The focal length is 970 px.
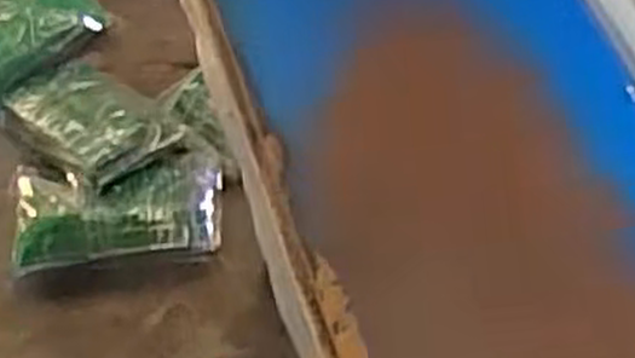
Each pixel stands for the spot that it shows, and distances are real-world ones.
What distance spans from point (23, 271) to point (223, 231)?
263mm

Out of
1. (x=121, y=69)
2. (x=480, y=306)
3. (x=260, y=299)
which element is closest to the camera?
(x=480, y=306)

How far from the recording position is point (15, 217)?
125.3 cm

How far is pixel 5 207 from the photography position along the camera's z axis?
4.147 ft

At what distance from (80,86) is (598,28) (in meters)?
0.88

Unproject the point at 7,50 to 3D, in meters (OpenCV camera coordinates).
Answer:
(-0.463, -0.192, 1.417)

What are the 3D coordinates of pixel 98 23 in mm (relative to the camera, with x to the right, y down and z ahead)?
(-333, -236, 1447)

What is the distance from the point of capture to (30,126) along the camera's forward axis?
1.32m

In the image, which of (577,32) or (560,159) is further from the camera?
(577,32)

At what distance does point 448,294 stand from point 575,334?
66 mm

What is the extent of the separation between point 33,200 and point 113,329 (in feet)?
0.66

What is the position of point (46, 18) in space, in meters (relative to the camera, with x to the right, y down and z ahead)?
(-0.408, -0.241, 1.427)

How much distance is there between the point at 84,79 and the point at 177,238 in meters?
0.28

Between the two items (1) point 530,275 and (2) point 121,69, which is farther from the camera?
(2) point 121,69

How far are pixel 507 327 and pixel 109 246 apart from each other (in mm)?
815

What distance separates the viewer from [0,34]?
142.2 centimetres

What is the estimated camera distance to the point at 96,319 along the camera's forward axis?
49.11 inches

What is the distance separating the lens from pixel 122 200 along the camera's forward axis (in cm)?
126.3

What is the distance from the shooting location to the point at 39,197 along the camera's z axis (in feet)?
4.16

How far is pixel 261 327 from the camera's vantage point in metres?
1.26

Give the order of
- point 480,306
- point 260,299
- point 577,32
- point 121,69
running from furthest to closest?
1. point 121,69
2. point 260,299
3. point 577,32
4. point 480,306

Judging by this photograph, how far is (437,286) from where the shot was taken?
0.52m
